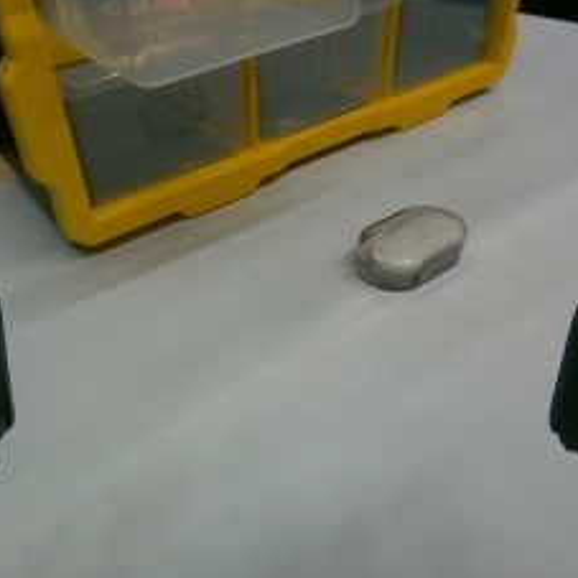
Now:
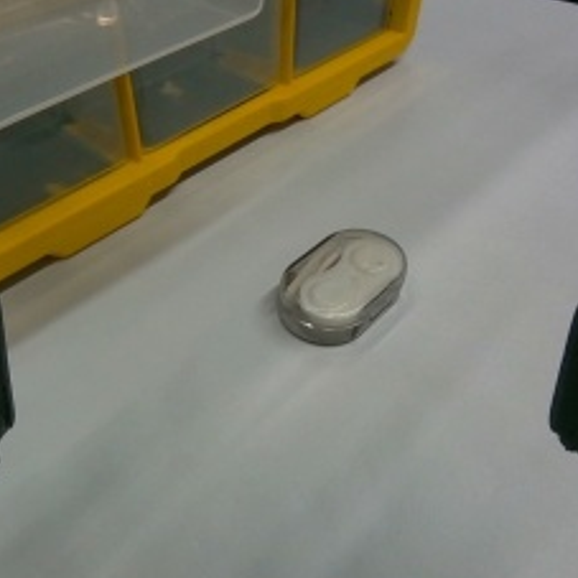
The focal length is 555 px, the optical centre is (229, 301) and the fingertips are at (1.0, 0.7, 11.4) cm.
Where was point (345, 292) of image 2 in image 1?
[410, 248]
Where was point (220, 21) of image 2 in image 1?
[324, 26]
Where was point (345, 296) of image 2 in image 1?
[409, 251]
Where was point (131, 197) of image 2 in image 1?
[245, 176]
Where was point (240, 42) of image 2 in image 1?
[348, 67]
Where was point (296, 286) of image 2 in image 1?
[370, 243]
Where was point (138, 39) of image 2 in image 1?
[265, 36]
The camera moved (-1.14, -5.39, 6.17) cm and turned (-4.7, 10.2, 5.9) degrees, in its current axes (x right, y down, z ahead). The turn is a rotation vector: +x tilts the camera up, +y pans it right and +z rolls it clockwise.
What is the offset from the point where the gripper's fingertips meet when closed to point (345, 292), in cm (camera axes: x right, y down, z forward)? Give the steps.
Same point in image 1: (410, 248)
Lens distortion: small
With the camera's turn undone = (410, 248) rotated by (4.7, -10.2, -5.9) degrees = (299, 192)
Shift in y = 192 - 292 = -100 px
Pixels from centre = 192 - 301 = -109 px
Depth = (focal length · move down - pixels from centre · move ahead) / shift = (555 · (-5.39) - (-109) · 6.17) / (-100) = (-2991.45 - (-672.53)) / (-100) = -2318.92 / (-100) = 23.2 cm
Right of the camera = (x - centre x) · depth / focal length = (345 - 229) · 23.2 / 555 = 4.8 cm
Down from the camera = (y - centre y) · depth / focal length = (292 - 301) · 23.2 / 555 = -0.4 cm
Offset = (right, down, depth) - fingertips = (4.8, -0.4, 23.2) - (1.0, 0.7, 11.4) = (3.8, -1.1, 11.8) cm
If I closed now, would that point be between the fingertips? no
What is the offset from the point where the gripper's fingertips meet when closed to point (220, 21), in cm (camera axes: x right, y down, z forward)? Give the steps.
Same point in image 1: (324, 26)
Lens distortion: small
With the camera's turn undone = (324, 26) rotated by (4.7, -10.2, -5.9) degrees = (194, -34)
Shift in y = -34 - 21 = -55 px
Pixels from centre = -34 - 301 = -335 px
Depth = (focal length · move down - pixels from centre · move ahead) / shift = (555 · (-5.39) - (-335) · 6.17) / (-55) = (-2991.45 - (-2066.95)) / (-55) = -924.5 / (-55) = 16.8 cm
Right of the camera = (x - centre x) · depth / focal length = (220 - 229) · 16.8 / 555 = -0.3 cm
Down from the camera = (y - centre y) · depth / focal length = (21 - 301) · 16.8 / 555 = -8.5 cm
Offset = (right, down, depth) - fingertips = (-0.3, -8.5, 16.8) - (1.0, 0.7, 11.4) = (-1.3, -9.2, 5.4) cm
If I closed now, would that point be between the fingertips? no
